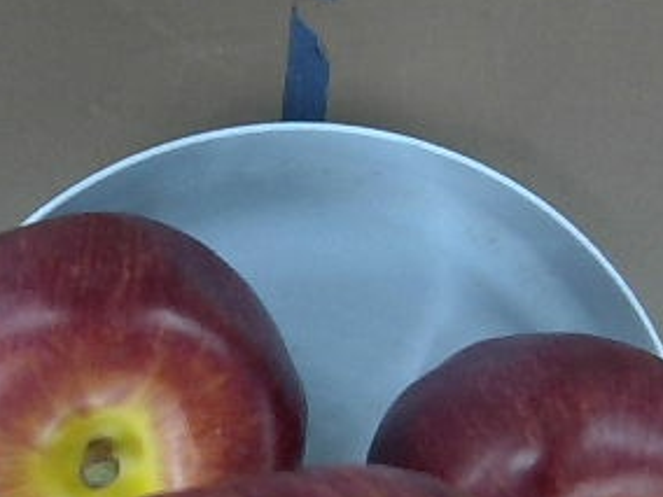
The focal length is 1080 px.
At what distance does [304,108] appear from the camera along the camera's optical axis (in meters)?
0.245

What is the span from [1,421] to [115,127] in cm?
8.7

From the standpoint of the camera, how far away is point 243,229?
239 mm

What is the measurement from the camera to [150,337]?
0.581 ft

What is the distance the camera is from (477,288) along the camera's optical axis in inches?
9.77

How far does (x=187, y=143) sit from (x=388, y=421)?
0.071 meters

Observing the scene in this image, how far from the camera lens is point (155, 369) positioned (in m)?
0.177

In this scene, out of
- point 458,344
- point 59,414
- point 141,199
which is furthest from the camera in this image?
point 458,344

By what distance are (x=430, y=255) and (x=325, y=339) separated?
0.101ft

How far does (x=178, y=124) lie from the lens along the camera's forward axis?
24.2 cm

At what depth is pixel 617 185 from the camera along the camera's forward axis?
10.12 inches

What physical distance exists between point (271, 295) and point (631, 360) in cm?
8.0

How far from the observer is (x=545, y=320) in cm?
25.1

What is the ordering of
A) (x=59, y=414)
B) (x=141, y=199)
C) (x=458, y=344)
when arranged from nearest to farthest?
(x=59, y=414), (x=141, y=199), (x=458, y=344)

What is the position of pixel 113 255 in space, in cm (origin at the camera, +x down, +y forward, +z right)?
(0.1, 18.5, -3.8)

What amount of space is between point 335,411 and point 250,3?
0.095 metres

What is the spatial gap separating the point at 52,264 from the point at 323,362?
0.277ft

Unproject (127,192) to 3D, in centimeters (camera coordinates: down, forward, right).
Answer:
(-1.2, 22.5, -4.3)

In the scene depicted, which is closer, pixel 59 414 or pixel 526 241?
pixel 59 414

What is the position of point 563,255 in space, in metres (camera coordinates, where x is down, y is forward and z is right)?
(0.002, 0.240, 0.050)

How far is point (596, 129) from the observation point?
0.836 ft

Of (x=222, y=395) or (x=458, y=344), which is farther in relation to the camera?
(x=458, y=344)

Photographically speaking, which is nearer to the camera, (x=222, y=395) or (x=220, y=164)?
(x=222, y=395)
